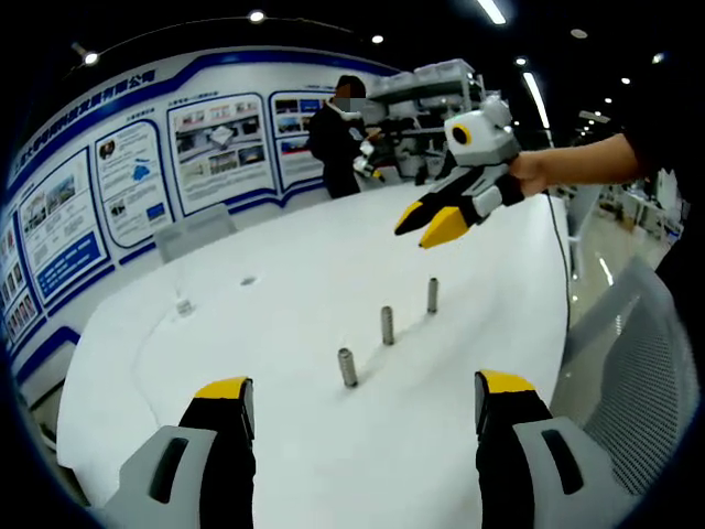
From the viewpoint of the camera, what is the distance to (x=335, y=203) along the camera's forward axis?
1223 mm

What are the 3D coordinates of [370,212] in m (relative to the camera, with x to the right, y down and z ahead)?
(0.047, -0.239, 0.946)

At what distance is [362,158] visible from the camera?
1388 millimetres

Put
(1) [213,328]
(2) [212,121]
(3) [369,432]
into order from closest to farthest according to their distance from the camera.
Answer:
(3) [369,432] → (1) [213,328] → (2) [212,121]

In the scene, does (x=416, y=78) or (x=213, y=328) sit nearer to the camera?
(x=213, y=328)

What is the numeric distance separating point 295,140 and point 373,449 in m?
2.533

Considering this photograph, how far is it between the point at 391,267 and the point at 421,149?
2598mm

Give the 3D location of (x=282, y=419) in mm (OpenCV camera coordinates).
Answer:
(-86, 166, 212)

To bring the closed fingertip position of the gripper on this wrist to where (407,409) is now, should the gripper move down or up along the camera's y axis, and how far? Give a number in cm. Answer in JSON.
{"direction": "down", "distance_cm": 8.9}

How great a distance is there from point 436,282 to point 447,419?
0.187 m

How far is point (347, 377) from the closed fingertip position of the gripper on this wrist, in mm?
141

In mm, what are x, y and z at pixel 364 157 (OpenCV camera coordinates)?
(30, -731, 1391)

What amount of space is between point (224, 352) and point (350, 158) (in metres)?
1.428

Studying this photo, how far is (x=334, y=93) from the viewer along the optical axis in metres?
2.142

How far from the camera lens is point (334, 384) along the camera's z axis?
0.254 meters

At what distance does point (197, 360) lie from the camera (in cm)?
29.2

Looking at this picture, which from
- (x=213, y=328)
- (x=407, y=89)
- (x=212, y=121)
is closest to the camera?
(x=213, y=328)

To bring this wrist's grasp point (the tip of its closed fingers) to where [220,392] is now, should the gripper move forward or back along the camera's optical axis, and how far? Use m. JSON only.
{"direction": "back", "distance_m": 0.038}

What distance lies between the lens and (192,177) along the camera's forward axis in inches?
60.25

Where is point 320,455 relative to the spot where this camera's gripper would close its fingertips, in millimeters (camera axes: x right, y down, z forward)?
(-42, 122, 57)

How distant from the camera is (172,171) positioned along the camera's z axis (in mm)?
1375

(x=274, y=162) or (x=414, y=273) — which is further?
(x=274, y=162)

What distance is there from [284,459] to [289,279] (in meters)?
0.385

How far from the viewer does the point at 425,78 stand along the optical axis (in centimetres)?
179.1

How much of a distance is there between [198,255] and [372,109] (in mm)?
2805

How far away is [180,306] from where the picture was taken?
385mm

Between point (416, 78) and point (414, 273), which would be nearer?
point (414, 273)
